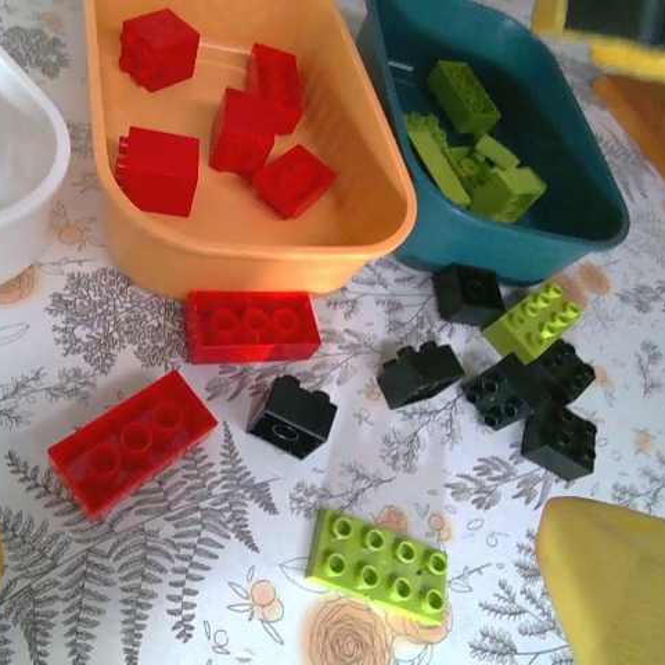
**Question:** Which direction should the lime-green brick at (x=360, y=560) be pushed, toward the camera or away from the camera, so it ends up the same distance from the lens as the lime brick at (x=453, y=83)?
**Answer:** away from the camera

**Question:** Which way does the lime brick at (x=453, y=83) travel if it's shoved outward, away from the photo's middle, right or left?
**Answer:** right

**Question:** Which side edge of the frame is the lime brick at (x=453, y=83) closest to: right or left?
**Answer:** right

